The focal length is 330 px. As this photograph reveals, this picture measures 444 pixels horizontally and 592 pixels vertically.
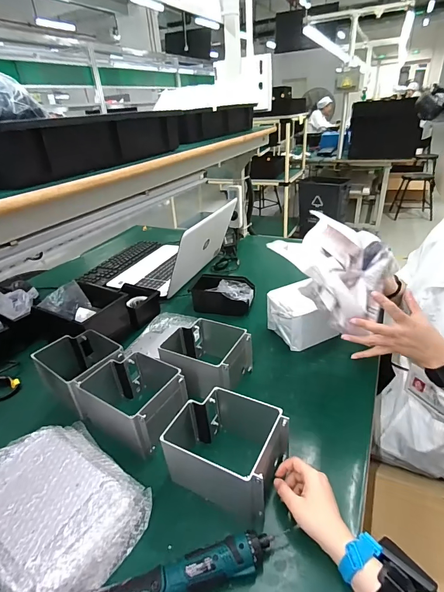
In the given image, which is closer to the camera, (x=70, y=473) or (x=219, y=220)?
(x=70, y=473)

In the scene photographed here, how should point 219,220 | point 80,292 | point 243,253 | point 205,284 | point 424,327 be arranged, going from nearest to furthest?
1. point 424,327
2. point 80,292
3. point 205,284
4. point 219,220
5. point 243,253

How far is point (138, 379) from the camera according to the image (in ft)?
2.24

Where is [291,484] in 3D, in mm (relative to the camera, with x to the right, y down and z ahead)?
(102, 278, 489)

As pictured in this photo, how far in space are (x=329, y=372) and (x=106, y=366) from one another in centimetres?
46.3

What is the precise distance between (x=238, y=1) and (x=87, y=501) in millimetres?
1382

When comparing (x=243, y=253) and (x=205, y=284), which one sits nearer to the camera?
(x=205, y=284)

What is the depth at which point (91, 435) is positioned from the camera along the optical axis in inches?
24.06

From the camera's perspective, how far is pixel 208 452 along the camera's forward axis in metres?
0.56

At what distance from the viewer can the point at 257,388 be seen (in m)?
0.70

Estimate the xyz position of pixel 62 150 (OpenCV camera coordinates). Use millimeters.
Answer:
(-227, -206, 470)

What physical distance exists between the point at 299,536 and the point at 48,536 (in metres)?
0.32

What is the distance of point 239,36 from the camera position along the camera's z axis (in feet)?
3.53

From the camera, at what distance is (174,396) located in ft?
1.97

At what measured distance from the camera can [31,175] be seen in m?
0.45

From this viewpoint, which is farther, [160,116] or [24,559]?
[160,116]

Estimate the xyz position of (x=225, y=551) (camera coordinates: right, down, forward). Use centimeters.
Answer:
(0.4, 31.8, 41.2)

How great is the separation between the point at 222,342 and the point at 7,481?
1.513 feet

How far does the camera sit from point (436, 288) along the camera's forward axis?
2.199 feet

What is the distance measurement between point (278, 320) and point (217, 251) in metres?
0.53

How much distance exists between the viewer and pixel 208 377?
0.65 metres

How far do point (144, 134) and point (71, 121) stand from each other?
171 millimetres

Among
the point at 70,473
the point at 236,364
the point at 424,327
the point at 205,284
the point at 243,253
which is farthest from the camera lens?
the point at 243,253
